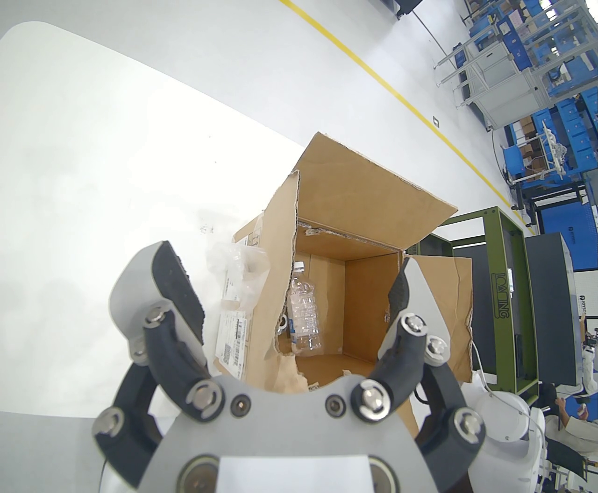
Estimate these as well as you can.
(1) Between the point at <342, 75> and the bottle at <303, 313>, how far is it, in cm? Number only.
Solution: 208.4
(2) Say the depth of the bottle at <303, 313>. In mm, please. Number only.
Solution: 303
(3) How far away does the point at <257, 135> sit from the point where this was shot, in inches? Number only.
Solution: 19.8
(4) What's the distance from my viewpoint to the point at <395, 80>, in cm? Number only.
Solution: 217.8
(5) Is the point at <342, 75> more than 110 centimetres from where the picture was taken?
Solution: yes
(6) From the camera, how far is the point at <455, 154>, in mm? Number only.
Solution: 2672
